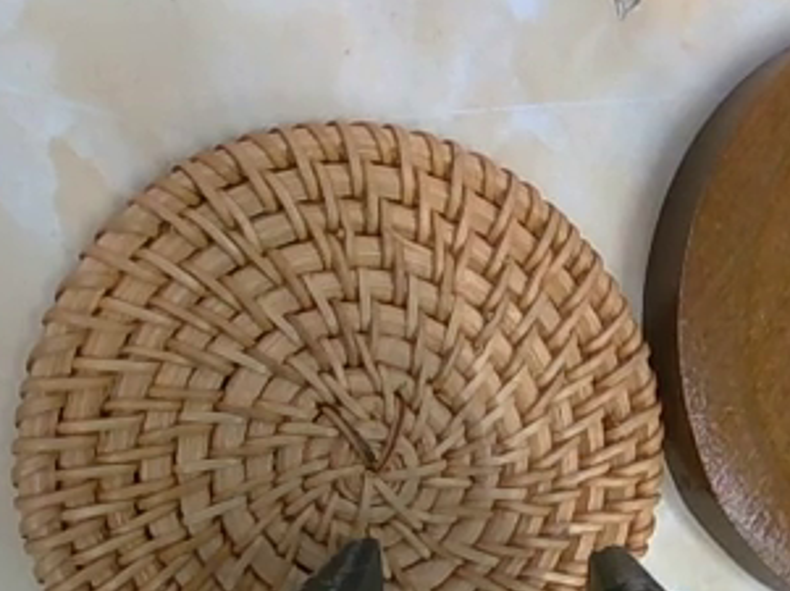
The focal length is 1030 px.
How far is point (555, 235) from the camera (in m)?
0.156
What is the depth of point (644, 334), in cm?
17.1
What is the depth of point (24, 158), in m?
0.135
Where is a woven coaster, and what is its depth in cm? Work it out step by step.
Pixel: (339, 334)
Edge pixels: (46, 331), (644, 544)
Span in pixels = √((644 − 46)² + (544 − 331)²) = 635 px
True span ≈ 9.4 cm
Distance = focal length × true span ÷ span in pixels = 1030 × 9.4 ÷ 635 = 15.2 cm
